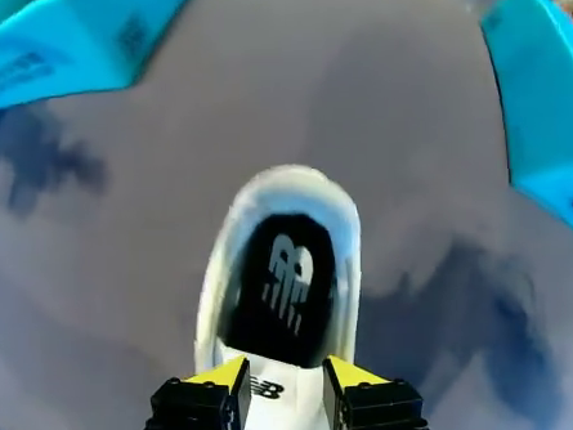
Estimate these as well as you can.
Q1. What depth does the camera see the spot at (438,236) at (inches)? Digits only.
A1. 8.4

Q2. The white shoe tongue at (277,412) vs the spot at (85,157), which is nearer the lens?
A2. white shoe tongue at (277,412)

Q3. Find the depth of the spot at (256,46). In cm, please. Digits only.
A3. 23.0

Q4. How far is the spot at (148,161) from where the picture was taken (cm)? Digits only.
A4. 20.9

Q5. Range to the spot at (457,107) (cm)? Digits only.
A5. 23.7

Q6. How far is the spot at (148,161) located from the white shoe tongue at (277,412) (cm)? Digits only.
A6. 21.0

